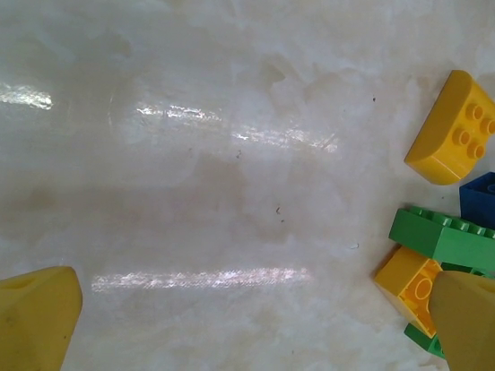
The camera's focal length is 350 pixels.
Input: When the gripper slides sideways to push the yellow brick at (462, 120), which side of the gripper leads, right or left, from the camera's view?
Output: right
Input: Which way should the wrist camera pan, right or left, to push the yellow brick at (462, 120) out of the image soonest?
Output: left
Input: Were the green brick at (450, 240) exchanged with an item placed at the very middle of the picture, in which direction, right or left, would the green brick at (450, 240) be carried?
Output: left
